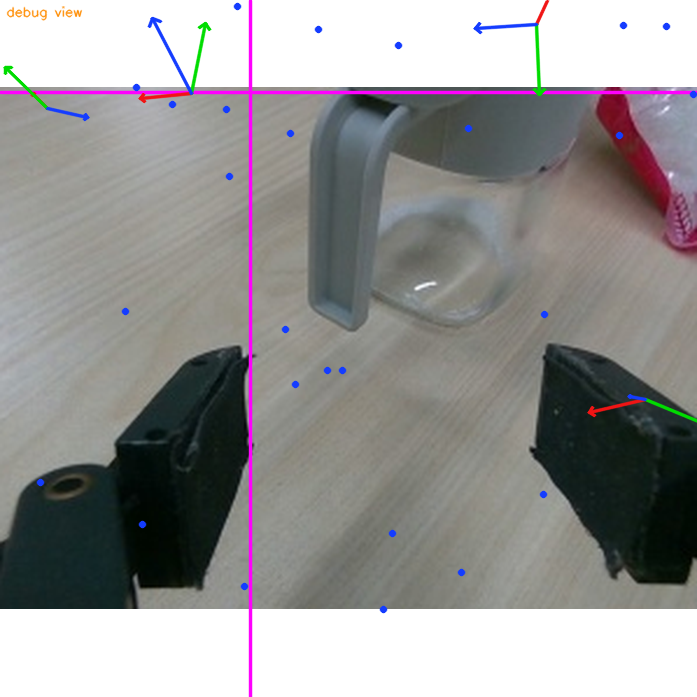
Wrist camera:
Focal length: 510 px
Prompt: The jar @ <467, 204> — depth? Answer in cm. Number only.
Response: 26.1

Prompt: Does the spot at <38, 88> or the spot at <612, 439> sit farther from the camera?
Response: spot at <38, 88>

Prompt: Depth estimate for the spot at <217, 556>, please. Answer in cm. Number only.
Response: 14.4

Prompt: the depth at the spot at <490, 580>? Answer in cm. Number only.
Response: 14.1

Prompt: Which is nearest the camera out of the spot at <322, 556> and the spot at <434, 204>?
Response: spot at <322, 556>

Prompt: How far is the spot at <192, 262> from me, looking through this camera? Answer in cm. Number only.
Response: 23.0

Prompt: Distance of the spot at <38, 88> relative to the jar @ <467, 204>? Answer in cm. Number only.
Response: 31.7

